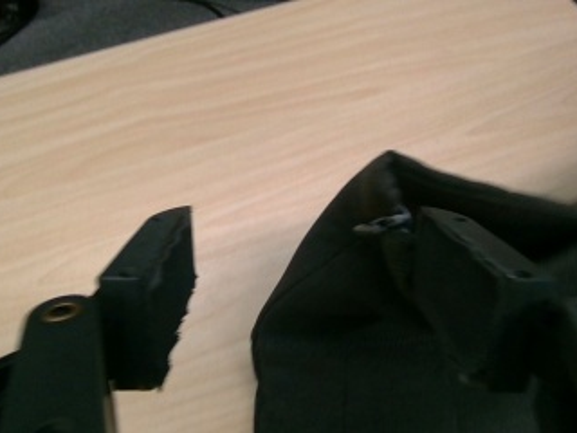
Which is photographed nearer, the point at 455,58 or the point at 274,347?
the point at 274,347

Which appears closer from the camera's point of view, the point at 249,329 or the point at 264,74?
the point at 249,329

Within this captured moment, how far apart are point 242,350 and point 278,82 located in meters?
0.19

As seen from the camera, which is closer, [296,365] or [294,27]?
[296,365]

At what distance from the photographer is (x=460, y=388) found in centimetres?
18.3

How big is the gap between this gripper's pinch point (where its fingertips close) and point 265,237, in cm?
11.6

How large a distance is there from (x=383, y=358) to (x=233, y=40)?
251mm

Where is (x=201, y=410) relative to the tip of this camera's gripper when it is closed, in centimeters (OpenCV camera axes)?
(-4.7, 8.6, 7.3)

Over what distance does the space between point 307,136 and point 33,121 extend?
0.20 meters

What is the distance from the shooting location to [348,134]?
0.857 feet

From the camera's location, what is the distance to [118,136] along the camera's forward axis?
0.864 ft

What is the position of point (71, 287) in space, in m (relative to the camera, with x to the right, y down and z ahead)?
(-0.123, 0.040, 0.215)

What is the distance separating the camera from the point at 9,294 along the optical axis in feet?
0.70

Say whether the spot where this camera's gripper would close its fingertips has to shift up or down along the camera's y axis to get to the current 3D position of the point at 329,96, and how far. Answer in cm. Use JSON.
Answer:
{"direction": "up", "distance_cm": 9.2}

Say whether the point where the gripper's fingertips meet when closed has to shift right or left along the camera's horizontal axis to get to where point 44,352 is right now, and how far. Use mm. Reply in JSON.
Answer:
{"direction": "left", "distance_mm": 42}

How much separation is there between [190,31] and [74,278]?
0.21m

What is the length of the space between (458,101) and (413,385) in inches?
7.43

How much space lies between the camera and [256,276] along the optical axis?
0.713ft

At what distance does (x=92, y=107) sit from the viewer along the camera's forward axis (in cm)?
27.6

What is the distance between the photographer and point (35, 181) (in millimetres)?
248

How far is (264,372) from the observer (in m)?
0.19

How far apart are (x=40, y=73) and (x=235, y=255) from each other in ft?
0.73

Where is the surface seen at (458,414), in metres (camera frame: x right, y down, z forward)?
(0.077, 0.090, 0.181)

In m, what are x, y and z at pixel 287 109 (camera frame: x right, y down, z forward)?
(-0.001, -0.074, 0.272)

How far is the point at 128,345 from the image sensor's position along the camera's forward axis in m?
0.07
